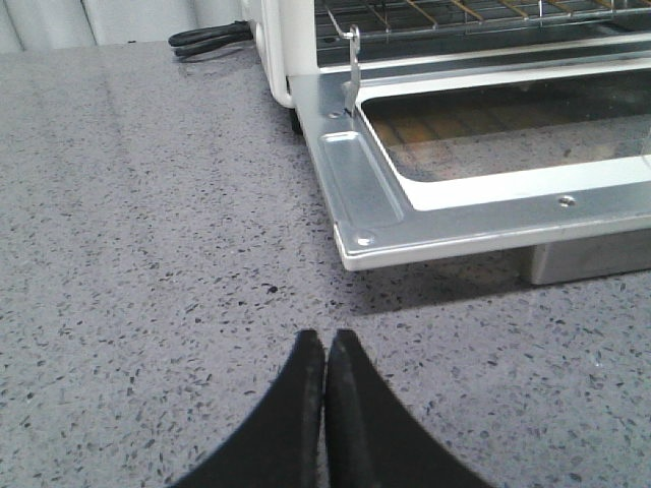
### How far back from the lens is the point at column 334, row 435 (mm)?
approximately 86 mm

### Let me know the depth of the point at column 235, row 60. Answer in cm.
approximately 46.7 cm

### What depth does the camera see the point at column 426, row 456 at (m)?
approximately 0.067 m

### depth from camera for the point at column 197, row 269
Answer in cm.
approximately 21.7 cm

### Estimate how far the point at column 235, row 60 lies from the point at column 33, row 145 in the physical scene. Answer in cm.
approximately 19.5 cm

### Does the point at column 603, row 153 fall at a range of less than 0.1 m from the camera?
nope

